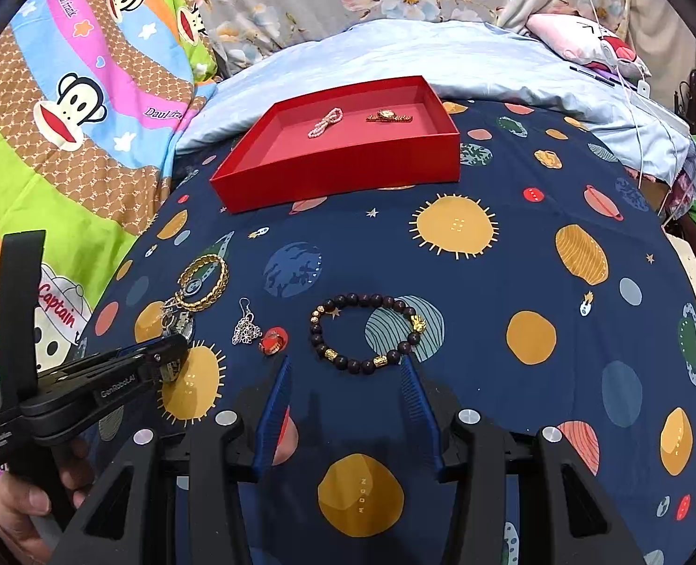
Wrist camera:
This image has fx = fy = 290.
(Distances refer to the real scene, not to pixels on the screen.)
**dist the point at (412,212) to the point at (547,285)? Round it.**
12 cm

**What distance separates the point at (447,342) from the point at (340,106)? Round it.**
40 cm

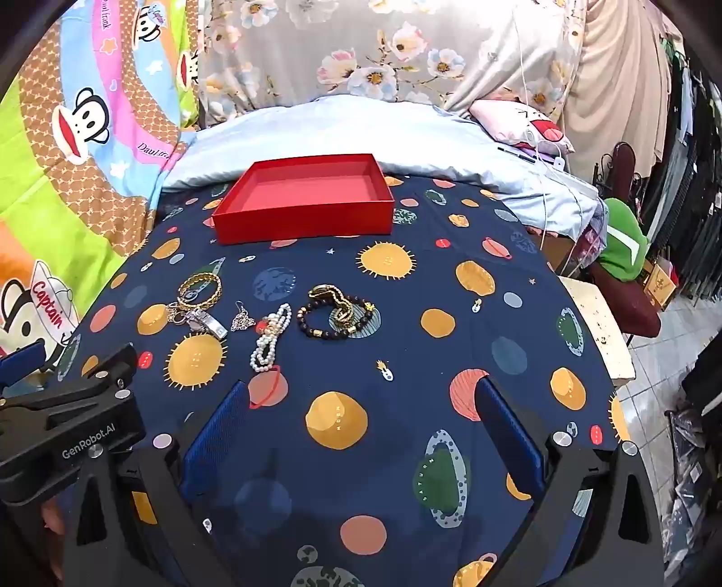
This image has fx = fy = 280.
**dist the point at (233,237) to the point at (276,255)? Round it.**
7 cm

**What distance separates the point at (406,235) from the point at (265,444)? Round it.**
30 cm

